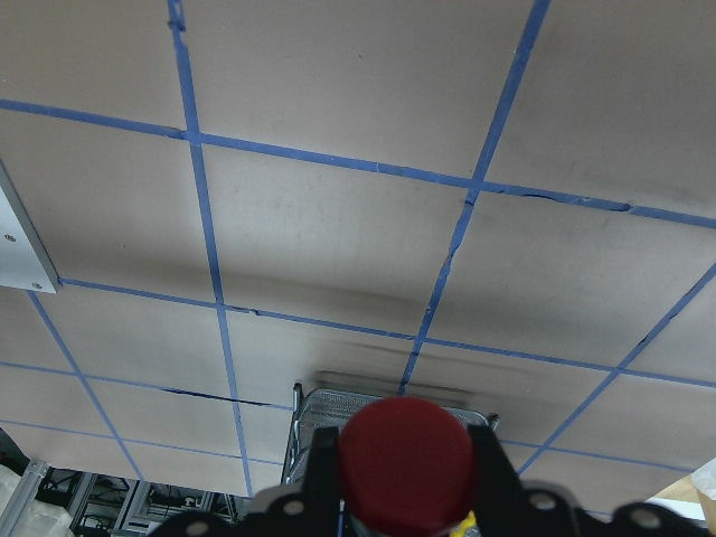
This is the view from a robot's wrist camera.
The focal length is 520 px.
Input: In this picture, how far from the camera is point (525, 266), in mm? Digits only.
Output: 499
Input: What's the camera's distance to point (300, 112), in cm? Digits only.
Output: 40.1
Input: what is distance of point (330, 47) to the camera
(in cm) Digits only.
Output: 35.9
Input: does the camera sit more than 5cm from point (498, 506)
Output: Yep.
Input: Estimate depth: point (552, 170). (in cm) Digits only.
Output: 41.4
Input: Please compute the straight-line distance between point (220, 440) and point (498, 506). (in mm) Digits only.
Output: 865
